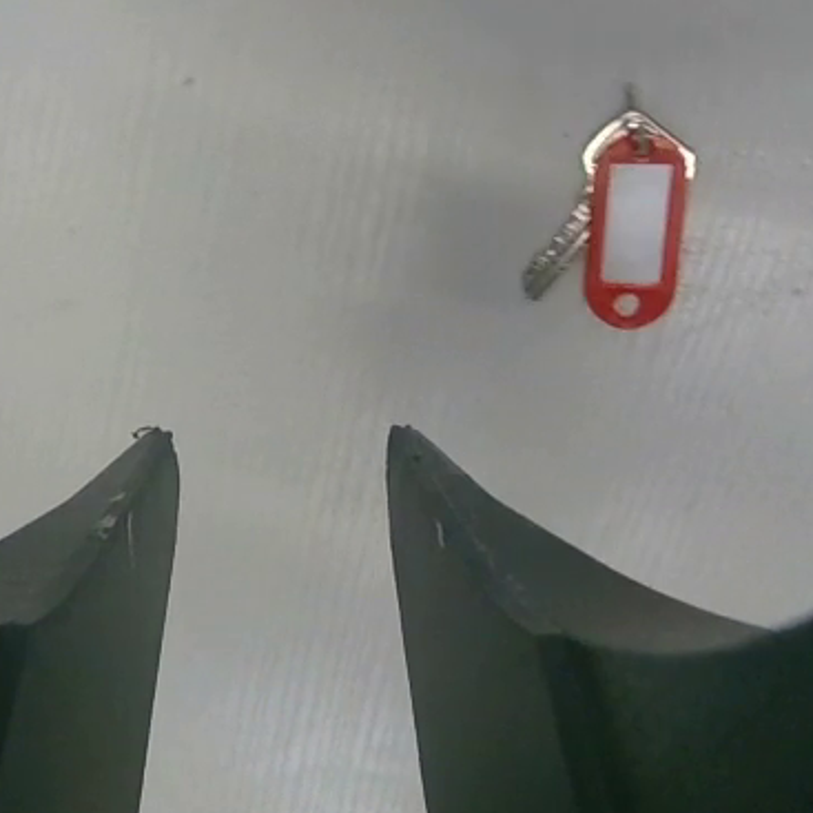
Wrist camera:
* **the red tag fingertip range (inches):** 5.0
